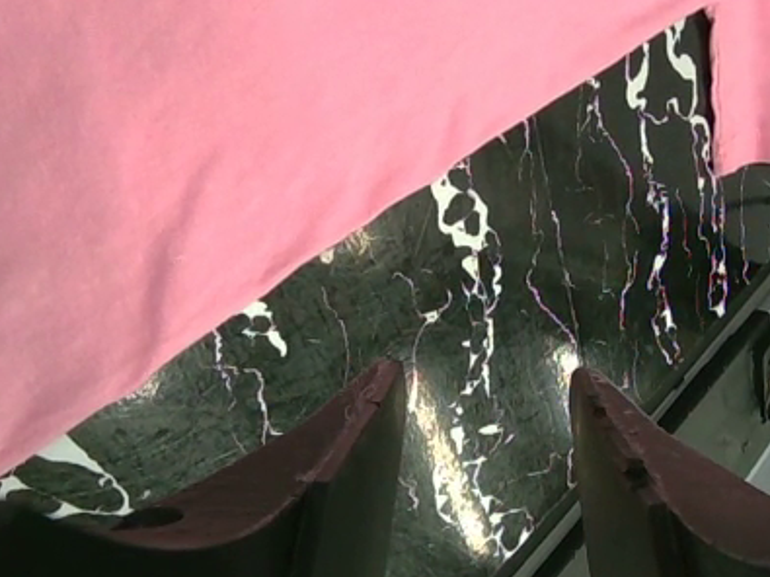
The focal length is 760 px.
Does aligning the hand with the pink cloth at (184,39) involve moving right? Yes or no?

no

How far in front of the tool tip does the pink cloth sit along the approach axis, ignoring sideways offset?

Approximately 9.8 cm.

